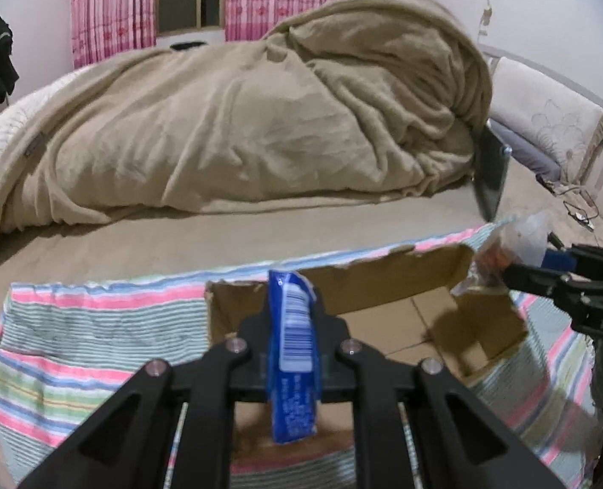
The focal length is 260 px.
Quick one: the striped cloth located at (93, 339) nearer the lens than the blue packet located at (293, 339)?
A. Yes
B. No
B. No
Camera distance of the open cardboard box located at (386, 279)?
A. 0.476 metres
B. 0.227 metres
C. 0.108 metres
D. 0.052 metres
B. 0.227 metres
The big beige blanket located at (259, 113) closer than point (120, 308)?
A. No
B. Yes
A. No
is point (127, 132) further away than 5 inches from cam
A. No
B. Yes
B. Yes
